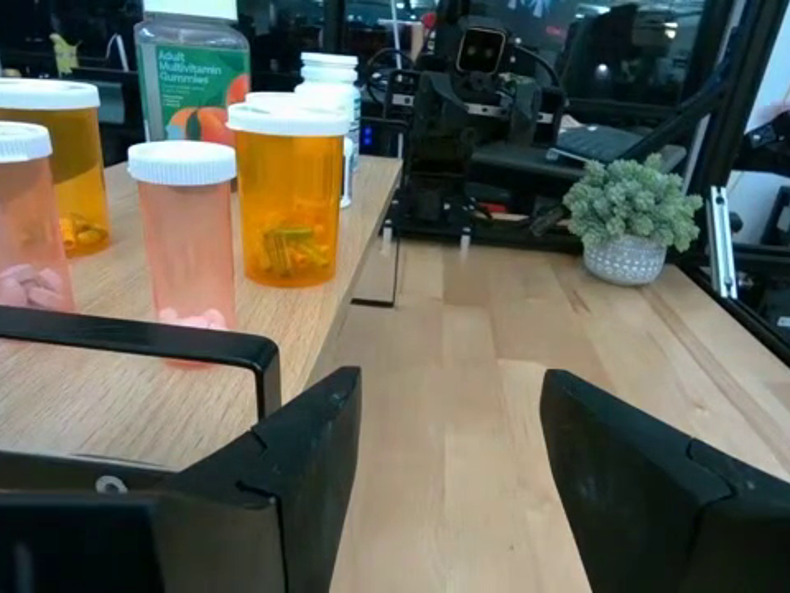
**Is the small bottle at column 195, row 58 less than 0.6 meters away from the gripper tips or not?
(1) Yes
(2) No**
1

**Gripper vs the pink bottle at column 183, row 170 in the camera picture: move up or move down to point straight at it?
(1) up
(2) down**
1

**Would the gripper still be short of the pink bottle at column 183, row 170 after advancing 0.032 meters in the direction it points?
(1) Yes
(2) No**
1

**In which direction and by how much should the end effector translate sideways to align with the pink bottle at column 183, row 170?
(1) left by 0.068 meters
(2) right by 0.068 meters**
1

